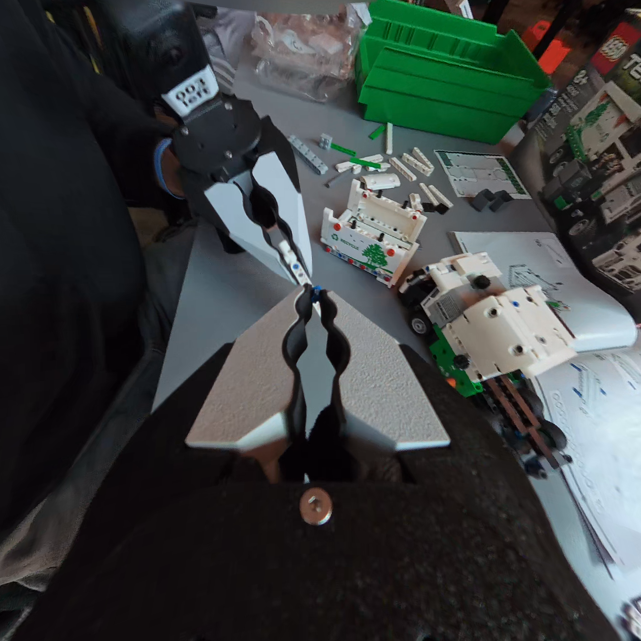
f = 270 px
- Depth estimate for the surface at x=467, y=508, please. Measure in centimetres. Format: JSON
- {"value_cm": 5.2}
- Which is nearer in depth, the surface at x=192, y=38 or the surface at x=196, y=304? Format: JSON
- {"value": "surface at x=192, y=38"}
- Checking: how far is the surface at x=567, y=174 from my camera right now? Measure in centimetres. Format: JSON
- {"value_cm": 40.3}
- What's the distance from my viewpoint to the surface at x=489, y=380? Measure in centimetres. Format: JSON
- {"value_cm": 25.4}
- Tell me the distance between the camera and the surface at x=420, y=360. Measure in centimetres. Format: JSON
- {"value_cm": 8.8}
